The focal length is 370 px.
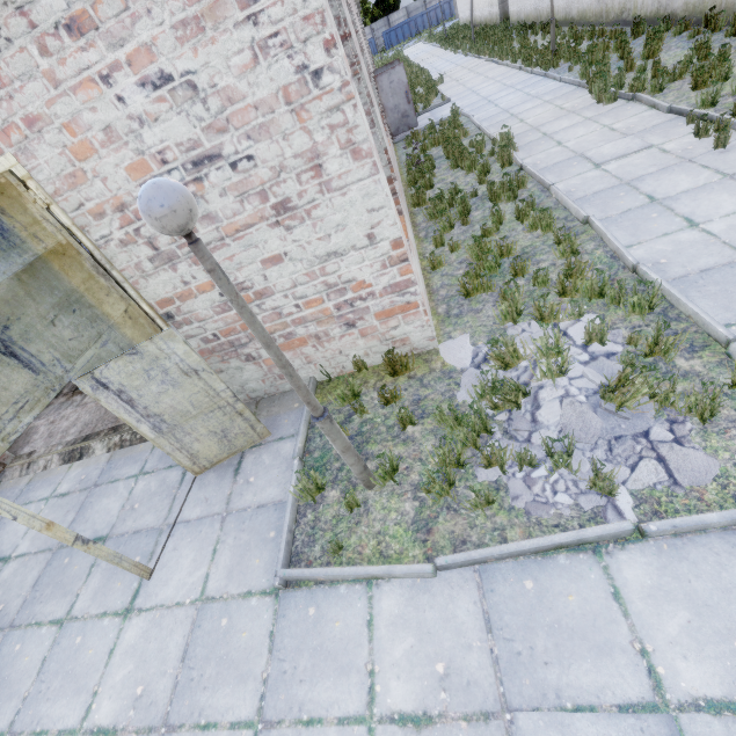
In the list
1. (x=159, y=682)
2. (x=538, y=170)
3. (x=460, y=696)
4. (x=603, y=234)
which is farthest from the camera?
(x=538, y=170)

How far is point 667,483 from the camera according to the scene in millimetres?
3175

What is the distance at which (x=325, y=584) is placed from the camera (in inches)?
145

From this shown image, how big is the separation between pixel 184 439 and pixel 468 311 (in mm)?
4484

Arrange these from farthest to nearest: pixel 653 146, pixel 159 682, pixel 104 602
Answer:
pixel 653 146 → pixel 104 602 → pixel 159 682

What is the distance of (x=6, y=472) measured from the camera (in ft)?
24.9

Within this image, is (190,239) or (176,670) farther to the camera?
(176,670)

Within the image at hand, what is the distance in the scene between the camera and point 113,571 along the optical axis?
479 centimetres

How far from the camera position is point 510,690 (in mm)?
2658

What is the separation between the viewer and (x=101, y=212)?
4.18 metres

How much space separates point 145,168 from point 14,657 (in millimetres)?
5880

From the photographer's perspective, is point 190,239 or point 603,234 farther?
point 603,234

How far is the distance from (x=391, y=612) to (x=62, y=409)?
30.1 ft

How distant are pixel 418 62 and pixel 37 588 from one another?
131 ft

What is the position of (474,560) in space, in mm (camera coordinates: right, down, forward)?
(931, 1679, 3232)

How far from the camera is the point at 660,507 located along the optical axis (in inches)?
122

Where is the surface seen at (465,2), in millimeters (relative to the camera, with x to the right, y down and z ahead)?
(9352, -35033, 35637)

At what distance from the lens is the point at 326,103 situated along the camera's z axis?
3.51 m

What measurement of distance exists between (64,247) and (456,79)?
73.4ft

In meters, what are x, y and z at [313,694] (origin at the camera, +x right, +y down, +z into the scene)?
(-0.45, 2.71, 3.07)

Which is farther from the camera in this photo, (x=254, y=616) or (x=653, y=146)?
(x=653, y=146)

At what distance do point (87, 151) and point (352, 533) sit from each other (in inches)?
189

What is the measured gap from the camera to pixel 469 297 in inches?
238
